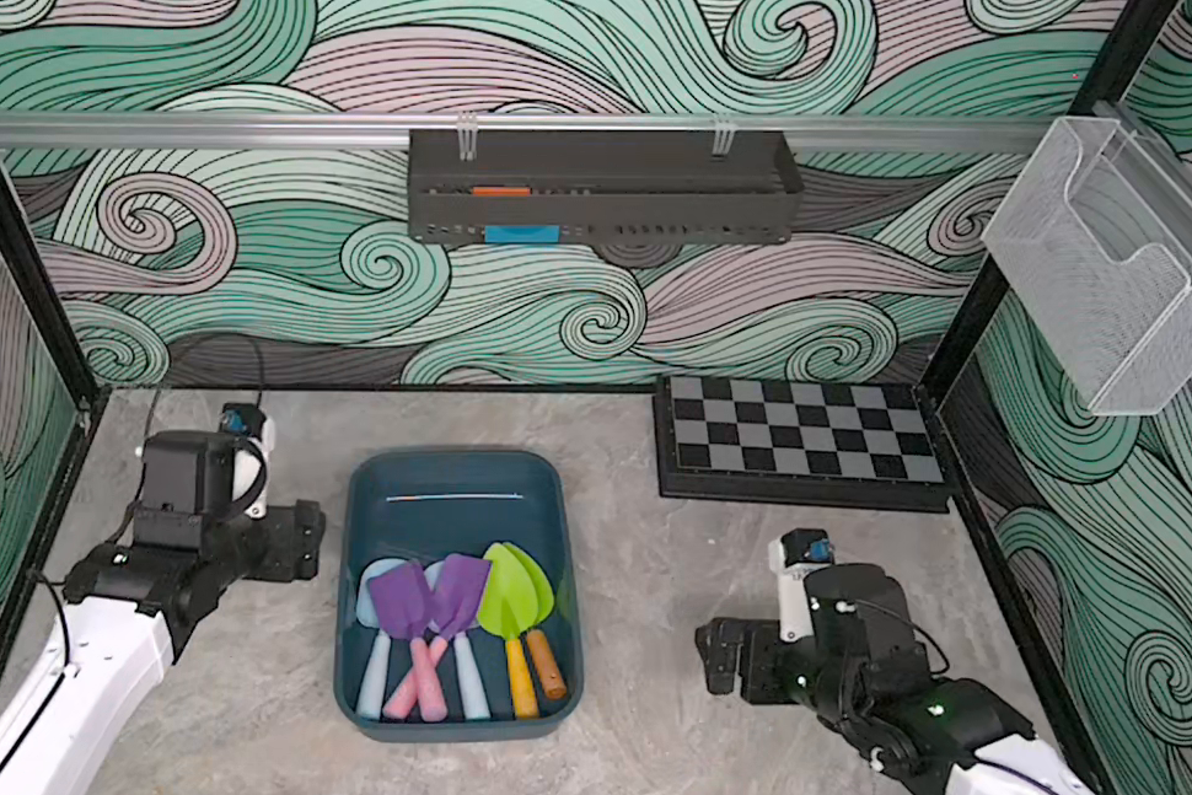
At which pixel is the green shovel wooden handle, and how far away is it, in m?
(537, 575), 1.022 m
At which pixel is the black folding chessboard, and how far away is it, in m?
(843, 441), 1.125 m
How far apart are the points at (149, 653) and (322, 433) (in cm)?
68.0
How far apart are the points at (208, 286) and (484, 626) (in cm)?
56.8
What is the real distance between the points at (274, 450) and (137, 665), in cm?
27.2
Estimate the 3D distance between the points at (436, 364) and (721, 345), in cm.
39.4
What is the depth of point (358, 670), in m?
0.941
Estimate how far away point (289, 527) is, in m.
0.740
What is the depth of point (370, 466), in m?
1.053
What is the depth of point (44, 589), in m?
1.038
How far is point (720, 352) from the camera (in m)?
1.240
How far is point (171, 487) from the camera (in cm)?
62.1
